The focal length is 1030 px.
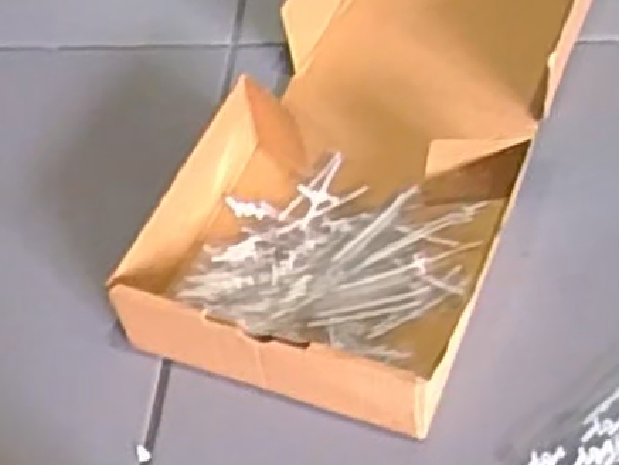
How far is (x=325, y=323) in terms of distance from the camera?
510 mm

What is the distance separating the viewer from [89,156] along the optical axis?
2.156 ft

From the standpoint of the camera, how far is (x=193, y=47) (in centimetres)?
66.0

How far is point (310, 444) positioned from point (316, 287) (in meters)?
0.08

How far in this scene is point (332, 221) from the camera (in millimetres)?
555

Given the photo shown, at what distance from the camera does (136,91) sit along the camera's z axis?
0.66 m

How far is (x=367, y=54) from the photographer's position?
0.63 meters

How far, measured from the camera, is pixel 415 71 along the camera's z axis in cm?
61.5

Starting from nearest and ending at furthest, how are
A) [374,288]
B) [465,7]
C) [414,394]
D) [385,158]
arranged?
1. [414,394]
2. [374,288]
3. [385,158]
4. [465,7]

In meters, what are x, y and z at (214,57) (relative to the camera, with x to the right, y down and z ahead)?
(-0.060, -0.111, 0.655)

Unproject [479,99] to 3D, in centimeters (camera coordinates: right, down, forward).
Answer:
(9.7, -7.5, 58.8)

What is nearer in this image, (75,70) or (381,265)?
(381,265)

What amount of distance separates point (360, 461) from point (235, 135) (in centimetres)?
19.5

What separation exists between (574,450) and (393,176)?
18.0 cm

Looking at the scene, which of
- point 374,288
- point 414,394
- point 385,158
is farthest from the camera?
point 385,158

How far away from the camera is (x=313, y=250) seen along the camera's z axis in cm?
54.1

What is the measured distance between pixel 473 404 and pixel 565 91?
0.712 feet

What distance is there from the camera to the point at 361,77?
0.62 metres

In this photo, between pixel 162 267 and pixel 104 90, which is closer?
pixel 162 267

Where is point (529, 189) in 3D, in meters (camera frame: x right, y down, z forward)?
(0.118, -0.023, 0.559)

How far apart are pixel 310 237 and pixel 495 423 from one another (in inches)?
5.51

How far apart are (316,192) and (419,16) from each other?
0.15m
